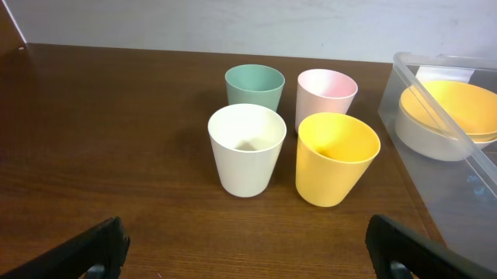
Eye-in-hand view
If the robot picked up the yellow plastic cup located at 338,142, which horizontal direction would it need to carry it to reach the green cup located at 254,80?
left
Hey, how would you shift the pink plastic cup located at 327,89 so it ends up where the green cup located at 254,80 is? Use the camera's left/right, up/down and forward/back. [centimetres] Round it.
left 10, up 1, forward 1
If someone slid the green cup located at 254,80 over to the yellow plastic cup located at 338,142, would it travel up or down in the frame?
down
